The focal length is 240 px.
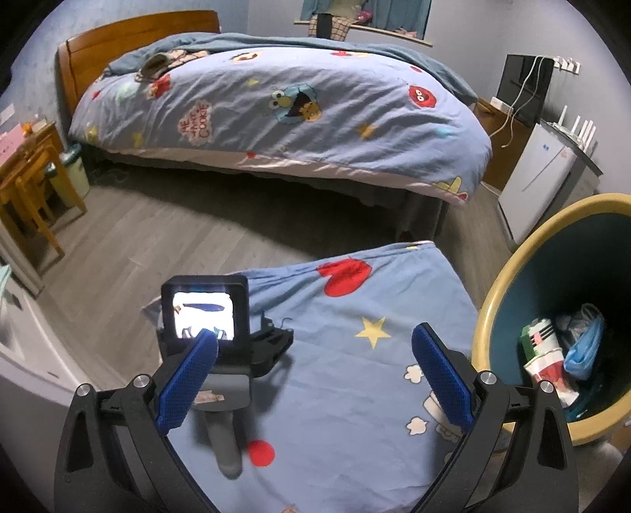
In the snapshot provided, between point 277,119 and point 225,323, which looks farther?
point 277,119

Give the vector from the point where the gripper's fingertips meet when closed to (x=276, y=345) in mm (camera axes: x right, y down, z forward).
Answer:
(-45, 62, 134)

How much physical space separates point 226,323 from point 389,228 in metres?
0.73

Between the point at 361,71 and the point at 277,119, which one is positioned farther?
the point at 277,119

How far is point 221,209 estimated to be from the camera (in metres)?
0.81

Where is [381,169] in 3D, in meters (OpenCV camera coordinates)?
(0.143, -0.199, 0.490)

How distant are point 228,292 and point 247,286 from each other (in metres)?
0.02

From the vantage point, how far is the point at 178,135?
646mm

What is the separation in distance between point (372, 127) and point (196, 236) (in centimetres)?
61.5

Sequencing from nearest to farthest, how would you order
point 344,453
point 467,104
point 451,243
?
point 344,453 → point 467,104 → point 451,243

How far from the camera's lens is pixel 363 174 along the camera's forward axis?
51.7 centimetres

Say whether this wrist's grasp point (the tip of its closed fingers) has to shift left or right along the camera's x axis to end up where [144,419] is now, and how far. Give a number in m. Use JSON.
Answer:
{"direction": "left", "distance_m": 0.051}

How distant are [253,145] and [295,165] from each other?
0.14 m

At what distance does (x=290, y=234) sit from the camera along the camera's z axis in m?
0.76

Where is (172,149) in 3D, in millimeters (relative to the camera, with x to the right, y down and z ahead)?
(-506, -394, 685)

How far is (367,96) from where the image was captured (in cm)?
46.9

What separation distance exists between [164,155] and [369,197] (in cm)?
75.0

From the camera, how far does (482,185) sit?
120.2 centimetres

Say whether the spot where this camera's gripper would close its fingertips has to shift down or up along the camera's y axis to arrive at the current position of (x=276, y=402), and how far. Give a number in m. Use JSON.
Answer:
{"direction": "down", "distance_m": 0.143}

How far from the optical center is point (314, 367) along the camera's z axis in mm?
302

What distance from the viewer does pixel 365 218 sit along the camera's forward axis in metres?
0.84

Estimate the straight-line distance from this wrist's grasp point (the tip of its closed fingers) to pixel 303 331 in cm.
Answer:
21.1

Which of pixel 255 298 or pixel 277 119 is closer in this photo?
pixel 255 298

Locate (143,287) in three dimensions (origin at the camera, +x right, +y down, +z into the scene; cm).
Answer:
(-51.2, 7.9, 58.7)

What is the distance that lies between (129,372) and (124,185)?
0.93 metres

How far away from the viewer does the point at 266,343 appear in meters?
0.27

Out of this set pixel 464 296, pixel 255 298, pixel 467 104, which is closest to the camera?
pixel 255 298
